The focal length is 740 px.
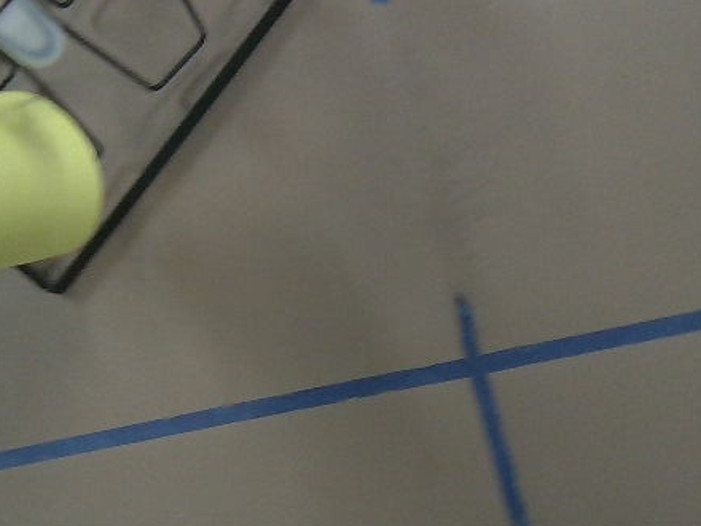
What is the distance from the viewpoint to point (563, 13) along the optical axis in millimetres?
416

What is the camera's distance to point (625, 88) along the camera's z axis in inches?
15.97

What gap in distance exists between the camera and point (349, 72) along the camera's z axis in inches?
16.54

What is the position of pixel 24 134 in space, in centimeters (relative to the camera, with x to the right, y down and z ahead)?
(-13.8, -5.4, 31.2)

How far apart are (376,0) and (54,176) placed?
8.25 inches

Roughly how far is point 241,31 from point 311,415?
0.219 meters

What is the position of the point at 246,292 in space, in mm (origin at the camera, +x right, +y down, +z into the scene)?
(-57, 16, 402)

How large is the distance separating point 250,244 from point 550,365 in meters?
0.171

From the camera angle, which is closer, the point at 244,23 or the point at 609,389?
the point at 609,389

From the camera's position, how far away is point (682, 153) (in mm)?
397

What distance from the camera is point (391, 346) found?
1.281 feet

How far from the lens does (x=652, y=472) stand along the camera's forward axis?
369mm

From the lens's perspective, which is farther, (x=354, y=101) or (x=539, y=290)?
(x=354, y=101)

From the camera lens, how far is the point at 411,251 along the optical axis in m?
0.399

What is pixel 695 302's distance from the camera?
1.255ft

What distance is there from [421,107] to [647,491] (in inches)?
9.09

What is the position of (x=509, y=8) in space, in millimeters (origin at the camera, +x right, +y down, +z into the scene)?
(87, -139, 419)

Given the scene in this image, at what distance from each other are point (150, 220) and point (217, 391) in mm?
103

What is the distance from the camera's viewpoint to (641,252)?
15.32 inches

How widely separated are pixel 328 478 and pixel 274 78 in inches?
8.75

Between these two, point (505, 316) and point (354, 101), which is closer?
point (505, 316)
